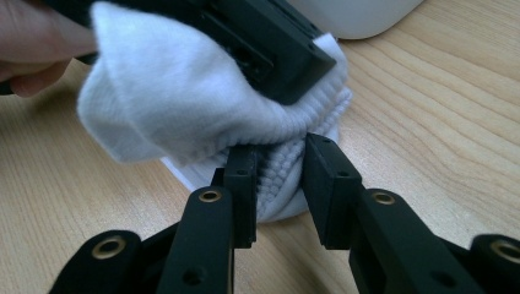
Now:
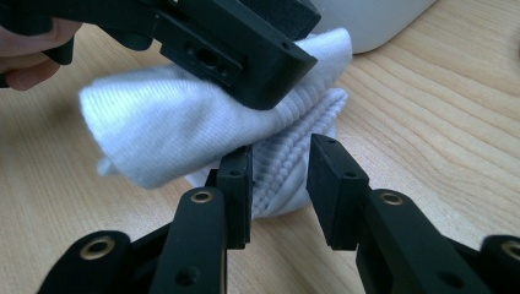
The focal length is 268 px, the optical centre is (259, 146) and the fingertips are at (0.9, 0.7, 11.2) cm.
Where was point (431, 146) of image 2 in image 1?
[438, 139]
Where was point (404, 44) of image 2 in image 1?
[409, 30]
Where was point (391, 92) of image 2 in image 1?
[396, 81]
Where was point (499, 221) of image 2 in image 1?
[514, 221]
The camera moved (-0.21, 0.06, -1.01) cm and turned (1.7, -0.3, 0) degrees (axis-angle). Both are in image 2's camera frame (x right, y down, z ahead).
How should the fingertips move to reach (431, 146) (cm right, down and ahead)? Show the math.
In image 1: (438, 139)
Lens distortion: small
Corrected for the turn = (438, 139) rotated by (-1.7, 0.3, 0) degrees = (440, 147)
Shift in x = 440 − 431 = 9 px, too small to triangulate
Depth by eye ≈ 12.7 cm
Right of the camera = (x − centre x) × depth / focal length = (431 − 259) × 12.7 / 268 = 8.2 cm
Down from the camera = (y − centre y) × depth / focal length = (146 − 146) × 12.7 / 268 = 0.0 cm
Offset = (right, down, depth) − fingertips = (8.2, 0.0, 12.7) − (0.9, 0.7, 11.2) = (7.3, -0.7, 1.5) cm
If I closed now, would that point be between the fingertips? no
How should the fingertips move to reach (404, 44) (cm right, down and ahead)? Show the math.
In image 1: (409, 30)
Lens distortion: small
Corrected for the turn = (409, 30) rotated by (-1.7, 0.3, 0) degrees = (409, 39)
Shift in x = 409 − 404 = 5 px, too small to triangulate
Depth by eye ≈ 16.1 cm
Right of the camera = (x − centre x) × depth / focal length = (404 − 259) × 16.1 / 268 = 8.7 cm
Down from the camera = (y − centre y) × depth / focal length = (44 − 146) × 16.1 / 268 = -6.1 cm
Offset = (right, down, depth) − fingertips = (8.7, -6.1, 16.1) − (0.9, 0.7, 11.2) = (7.8, -6.8, 4.9) cm
If I closed now, would that point be between the fingertips? no
